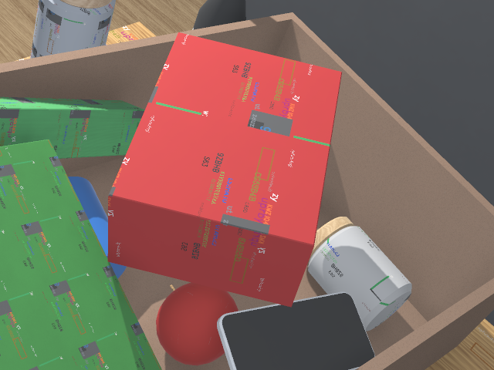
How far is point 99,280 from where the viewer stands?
0.59m

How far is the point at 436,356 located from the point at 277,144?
0.31 metres

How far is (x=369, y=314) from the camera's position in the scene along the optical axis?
73.7 cm

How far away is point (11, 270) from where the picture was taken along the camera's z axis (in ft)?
1.78

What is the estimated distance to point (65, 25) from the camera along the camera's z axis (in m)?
0.80

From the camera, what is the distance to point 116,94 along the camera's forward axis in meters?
0.75

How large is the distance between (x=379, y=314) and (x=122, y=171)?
1.095ft

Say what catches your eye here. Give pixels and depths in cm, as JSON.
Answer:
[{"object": "jar", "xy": [357, 271], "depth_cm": 74.8}, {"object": "phone", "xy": [297, 335], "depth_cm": 66.5}]

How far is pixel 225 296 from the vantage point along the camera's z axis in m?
0.66

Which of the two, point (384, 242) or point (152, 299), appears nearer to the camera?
point (152, 299)

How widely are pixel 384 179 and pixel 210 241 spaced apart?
32.0cm

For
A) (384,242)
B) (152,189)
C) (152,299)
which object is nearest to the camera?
(152,189)

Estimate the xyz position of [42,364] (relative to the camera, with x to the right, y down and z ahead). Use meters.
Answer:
(-0.149, 0.130, 0.522)

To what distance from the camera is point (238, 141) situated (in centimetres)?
59.5

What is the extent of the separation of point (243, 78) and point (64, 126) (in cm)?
17.0

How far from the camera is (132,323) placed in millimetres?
591

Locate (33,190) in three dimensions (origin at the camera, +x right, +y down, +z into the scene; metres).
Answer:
(-0.175, 0.005, 0.591)

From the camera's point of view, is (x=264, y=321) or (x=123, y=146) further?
(x=123, y=146)
